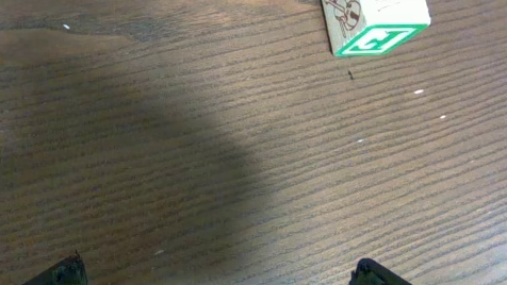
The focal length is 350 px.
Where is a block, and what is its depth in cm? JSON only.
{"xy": [374, 4], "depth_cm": 13.6}
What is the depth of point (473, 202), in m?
0.17
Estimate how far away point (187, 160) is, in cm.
13.9
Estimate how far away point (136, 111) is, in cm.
13.8
